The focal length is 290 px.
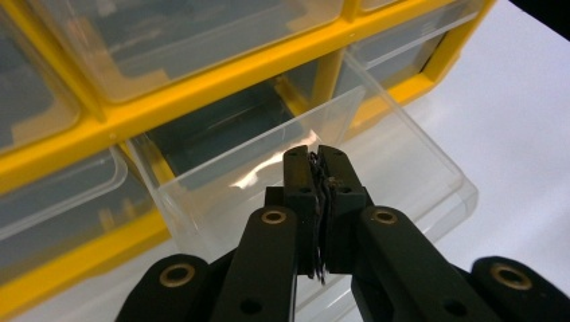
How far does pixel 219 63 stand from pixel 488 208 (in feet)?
0.77

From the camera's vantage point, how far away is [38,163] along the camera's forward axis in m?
0.10

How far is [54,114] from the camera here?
10.1 cm

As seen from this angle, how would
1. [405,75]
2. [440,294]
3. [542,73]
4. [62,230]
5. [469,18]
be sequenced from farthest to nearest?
[542,73] > [405,75] > [469,18] > [62,230] > [440,294]

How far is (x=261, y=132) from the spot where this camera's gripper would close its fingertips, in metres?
0.13

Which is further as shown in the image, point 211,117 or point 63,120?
point 211,117

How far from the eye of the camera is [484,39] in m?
0.33

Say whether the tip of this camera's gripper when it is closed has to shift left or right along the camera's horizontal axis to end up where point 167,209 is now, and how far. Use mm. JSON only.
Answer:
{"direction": "left", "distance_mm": 57}

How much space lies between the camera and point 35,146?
104 mm

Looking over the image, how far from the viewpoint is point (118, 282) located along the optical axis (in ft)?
0.63

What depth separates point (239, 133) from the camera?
231 mm

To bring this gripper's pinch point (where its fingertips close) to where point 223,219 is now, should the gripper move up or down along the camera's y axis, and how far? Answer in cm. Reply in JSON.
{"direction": "down", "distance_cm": 3.5}

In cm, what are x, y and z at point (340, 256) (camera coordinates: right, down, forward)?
(1.6, 2.7, 8.3)

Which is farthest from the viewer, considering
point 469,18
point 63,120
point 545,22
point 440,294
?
point 545,22

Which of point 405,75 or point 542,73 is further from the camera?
point 542,73

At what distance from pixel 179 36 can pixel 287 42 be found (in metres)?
0.05

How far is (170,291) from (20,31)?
8.2cm

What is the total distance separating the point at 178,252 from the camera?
203 mm

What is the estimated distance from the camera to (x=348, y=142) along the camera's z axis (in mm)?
253

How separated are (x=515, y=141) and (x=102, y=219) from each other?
0.34 m

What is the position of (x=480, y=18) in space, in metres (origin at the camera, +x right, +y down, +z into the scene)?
(0.140, -0.103, 0.207)

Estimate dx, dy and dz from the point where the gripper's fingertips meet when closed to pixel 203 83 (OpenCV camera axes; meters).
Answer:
(-0.044, -0.040, 0.010)

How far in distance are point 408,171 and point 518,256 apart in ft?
0.33

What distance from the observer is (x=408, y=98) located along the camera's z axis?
10.17 inches

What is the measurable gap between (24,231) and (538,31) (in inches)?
19.88

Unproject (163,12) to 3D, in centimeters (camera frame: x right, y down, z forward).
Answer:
(-4.1, -5.0, 9.7)

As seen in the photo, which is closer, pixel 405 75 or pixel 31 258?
pixel 31 258
